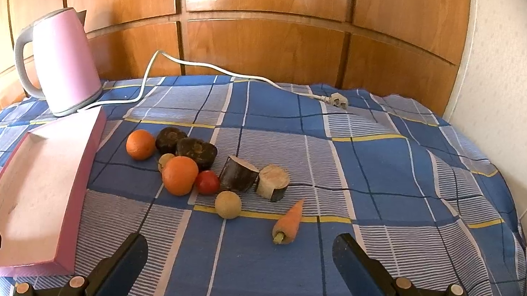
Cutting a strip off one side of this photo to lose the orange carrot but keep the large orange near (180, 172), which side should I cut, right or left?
right

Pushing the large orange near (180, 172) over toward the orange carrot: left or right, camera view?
right

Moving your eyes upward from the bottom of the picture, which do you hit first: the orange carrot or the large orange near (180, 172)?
the orange carrot

